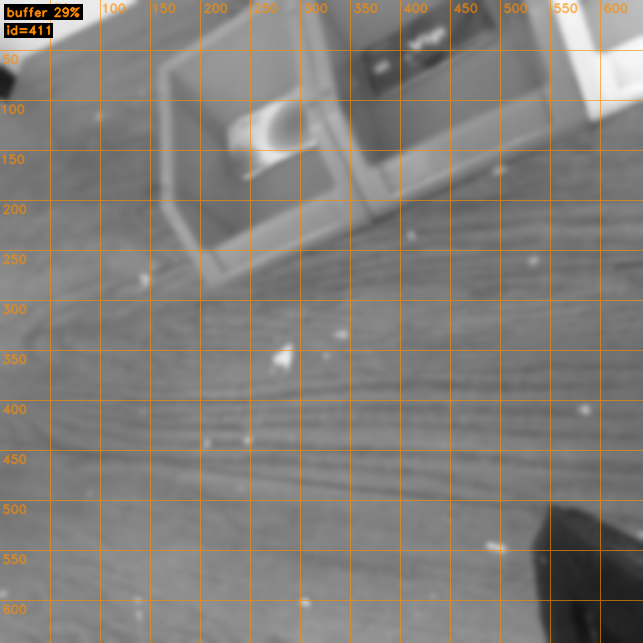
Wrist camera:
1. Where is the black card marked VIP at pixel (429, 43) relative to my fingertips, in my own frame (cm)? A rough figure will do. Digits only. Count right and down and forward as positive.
(12, -8, 39)
